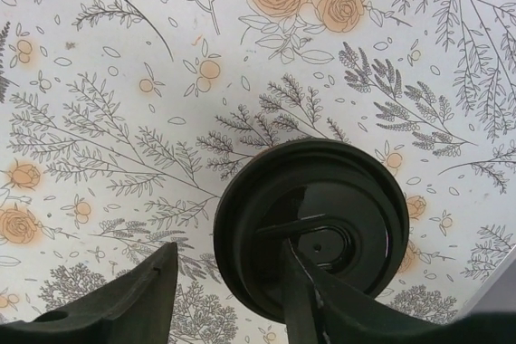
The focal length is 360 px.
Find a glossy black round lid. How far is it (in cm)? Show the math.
Pixel: (319, 194)
Opposite edges: (215, 250), (404, 199)
Span in the image = √((404 − 215)² + (250 − 199)²) = 196 px
Actual span ≈ 8.5 cm
Depth = focal length × actual span ÷ span in the image = 360 × 8.5 ÷ 196 = 15.6 cm
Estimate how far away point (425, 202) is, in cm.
25.3
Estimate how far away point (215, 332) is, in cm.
28.5
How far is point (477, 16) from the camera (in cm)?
21.8
